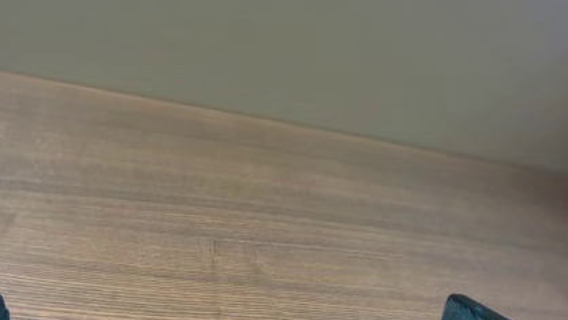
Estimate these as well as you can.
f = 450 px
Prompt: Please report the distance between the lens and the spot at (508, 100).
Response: 72.0 cm

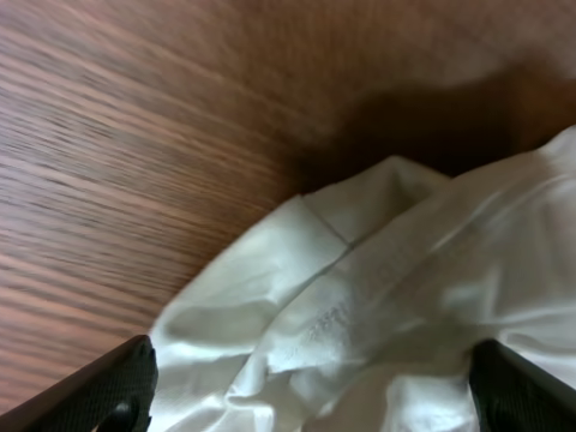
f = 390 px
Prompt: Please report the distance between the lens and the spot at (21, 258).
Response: 10.5 cm

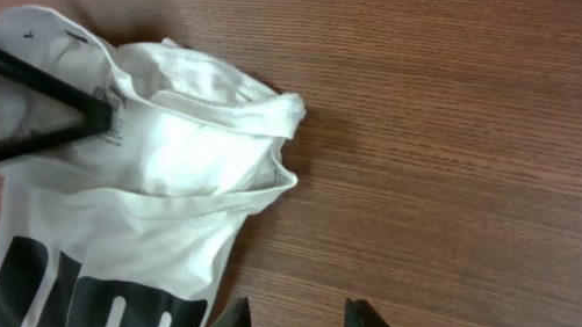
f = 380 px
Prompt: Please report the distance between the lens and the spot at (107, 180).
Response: 21.7 cm

